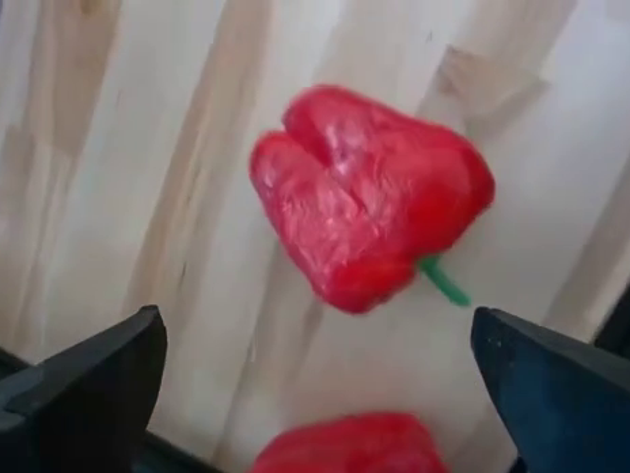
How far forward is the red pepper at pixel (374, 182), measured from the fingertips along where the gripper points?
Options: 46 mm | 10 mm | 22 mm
22 mm

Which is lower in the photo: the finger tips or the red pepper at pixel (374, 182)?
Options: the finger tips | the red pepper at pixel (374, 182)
the finger tips

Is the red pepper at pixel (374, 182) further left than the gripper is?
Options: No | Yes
No

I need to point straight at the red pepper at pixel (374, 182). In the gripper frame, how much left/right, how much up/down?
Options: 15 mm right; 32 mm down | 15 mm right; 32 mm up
15 mm right; 32 mm up

